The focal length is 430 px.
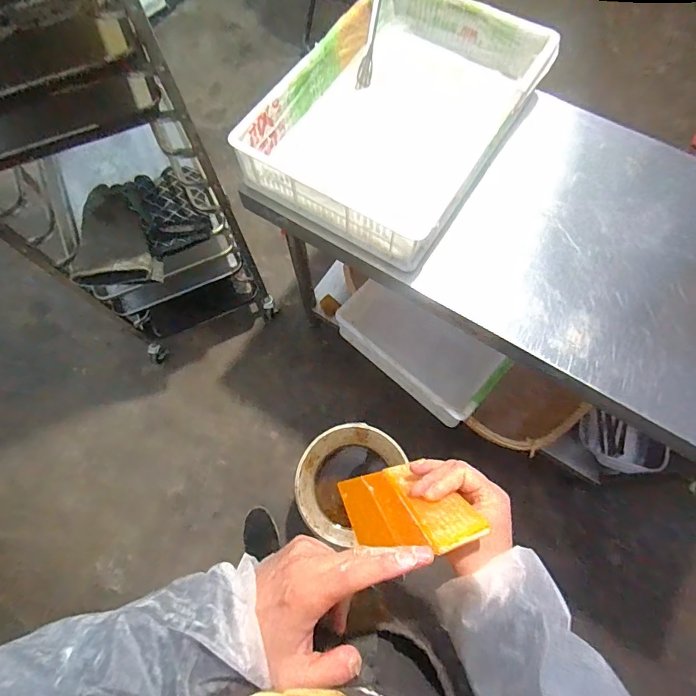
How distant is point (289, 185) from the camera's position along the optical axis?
78.3cm

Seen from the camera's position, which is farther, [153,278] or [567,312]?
[153,278]

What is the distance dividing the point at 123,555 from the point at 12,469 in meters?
0.519

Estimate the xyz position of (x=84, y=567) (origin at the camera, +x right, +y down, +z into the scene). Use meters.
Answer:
(-0.826, 0.683, 1.360)

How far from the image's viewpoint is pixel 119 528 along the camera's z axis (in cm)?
141.9

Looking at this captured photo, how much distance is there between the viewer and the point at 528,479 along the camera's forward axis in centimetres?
151.4

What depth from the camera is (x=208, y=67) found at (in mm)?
2098

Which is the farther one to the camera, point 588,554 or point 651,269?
point 588,554

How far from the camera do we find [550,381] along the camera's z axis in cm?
118.9

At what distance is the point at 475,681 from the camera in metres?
0.374

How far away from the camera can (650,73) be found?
1.890 metres

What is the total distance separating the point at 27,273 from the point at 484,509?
201.7cm

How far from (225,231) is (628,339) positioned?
0.999 metres

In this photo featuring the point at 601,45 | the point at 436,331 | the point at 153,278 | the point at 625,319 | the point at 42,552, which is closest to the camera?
the point at 625,319

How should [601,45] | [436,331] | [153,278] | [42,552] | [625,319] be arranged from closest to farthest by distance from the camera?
[625,319]
[153,278]
[436,331]
[42,552]
[601,45]

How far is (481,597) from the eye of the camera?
1.260 ft

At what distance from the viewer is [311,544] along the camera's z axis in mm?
384

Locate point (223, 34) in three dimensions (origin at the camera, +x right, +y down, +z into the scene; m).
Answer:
(-0.668, -1.682, 2.201)

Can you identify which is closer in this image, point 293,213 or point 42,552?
point 293,213

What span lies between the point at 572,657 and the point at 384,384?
3.835 feet

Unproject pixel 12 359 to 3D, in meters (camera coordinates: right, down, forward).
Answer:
(-1.323, 0.044, 1.675)

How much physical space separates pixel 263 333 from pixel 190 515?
66.5cm

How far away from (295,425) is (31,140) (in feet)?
3.594
